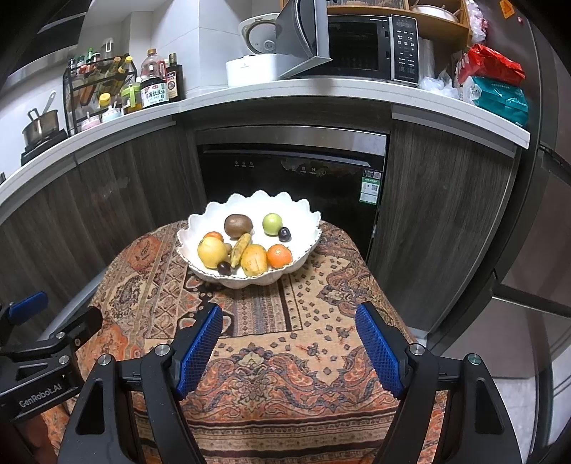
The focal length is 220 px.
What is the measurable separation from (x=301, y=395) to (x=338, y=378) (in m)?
0.05

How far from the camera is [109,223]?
0.48 m

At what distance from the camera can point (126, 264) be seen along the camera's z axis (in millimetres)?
436

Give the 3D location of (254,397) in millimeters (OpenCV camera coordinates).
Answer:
(-42, 188, 226)

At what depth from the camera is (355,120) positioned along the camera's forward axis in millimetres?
412

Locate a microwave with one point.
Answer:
(360,46)

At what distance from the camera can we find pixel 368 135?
0.42 meters

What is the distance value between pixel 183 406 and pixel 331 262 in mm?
356

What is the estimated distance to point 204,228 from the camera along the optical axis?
47.0 cm

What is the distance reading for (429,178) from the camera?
0.41 meters

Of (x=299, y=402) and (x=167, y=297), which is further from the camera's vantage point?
(x=167, y=297)

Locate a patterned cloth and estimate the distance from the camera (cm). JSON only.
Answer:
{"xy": [285, 321], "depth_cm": 32.3}

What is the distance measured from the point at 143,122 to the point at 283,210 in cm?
50.7

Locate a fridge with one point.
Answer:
[542,250]

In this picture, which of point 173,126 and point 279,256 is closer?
point 279,256

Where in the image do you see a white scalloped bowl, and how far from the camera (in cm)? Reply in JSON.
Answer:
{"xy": [303, 213], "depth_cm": 47.1}

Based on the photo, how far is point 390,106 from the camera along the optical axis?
0.36 m

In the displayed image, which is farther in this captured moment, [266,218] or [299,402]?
[266,218]

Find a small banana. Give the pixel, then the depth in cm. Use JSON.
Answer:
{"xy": [239, 248], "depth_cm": 41.2}

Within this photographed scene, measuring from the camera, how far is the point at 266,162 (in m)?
0.58

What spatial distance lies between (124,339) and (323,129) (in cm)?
59.2

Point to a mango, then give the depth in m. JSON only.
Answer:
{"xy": [253, 259], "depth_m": 0.381}

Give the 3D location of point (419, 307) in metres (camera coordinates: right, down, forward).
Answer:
(0.443, 0.207, 0.626)
